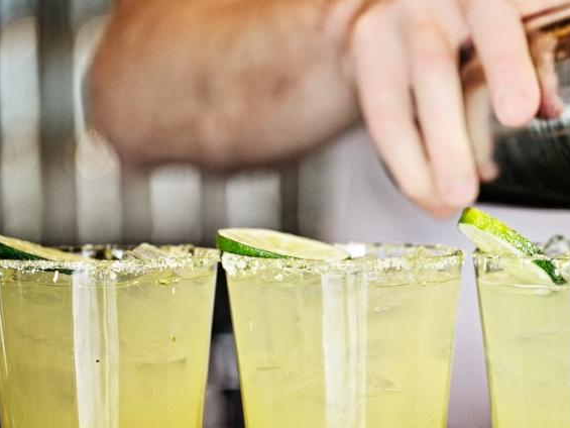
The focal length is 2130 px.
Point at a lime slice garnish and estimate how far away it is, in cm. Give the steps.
Pixel: (275, 245)
Edges: (217, 238), (349, 254)
Apparent size = √((349 - 217)² + (254 - 238)²) = 133 px
Actual size ≈ 4.8 cm
Depth = focal length · actual size / apparent size = 2130 · 4.8 / 133 = 76.9 cm
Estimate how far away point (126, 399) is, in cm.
77.3
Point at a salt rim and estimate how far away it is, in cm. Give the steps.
Pixel: (355, 262)
Edges: (222, 264), (462, 256)
Apparent size = √((462 - 222)² + (264 - 256)²) = 240 px
Actual size ≈ 8.6 cm
Depth = focal length · actual size / apparent size = 2130 · 8.6 / 240 = 76.3 cm
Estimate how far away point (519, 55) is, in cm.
87.5
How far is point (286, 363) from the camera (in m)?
0.77
